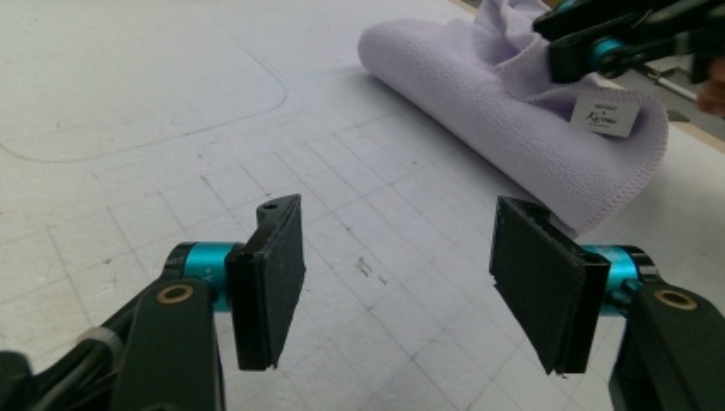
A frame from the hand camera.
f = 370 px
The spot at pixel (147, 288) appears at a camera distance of 68 mm.
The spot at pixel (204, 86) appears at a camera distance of 220 mm.
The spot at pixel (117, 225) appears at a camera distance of 144 mm.
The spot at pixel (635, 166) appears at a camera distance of 182 mm.
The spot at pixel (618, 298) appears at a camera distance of 72 mm.
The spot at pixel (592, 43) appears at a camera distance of 191 mm.
